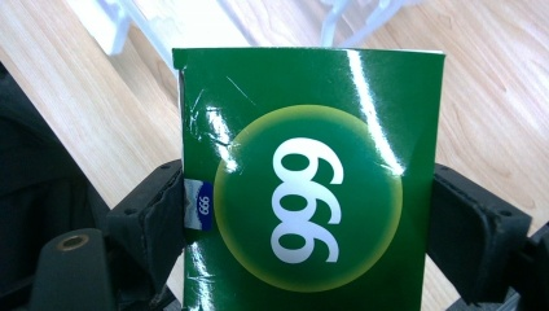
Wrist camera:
How much distance separates the camera from the spot at pixel column 170, row 253? [meters] 0.077 m
Between the spot at pixel column 304, row 55 and the spot at pixel column 468, row 64, how far is it? [meters] 0.324 m
what is distance of the spot at pixel column 469, row 206 to the camera
[meters] 0.068 m
Depth estimate for the spot at pixel column 65, row 48, please. [meters] 0.298 m
Compute the depth of the spot at pixel column 427, row 113 in camera coordinates. [meters] 0.076 m
camera to the spot at pixel column 304, row 55 distance pls
[meters] 0.075 m
What's the z-distance of the spot at pixel column 447, row 149 from the camera? [meters] 0.304 m
Checking: how far is the spot at pixel column 468, row 64 from my camera right now? [meters] 0.312 m
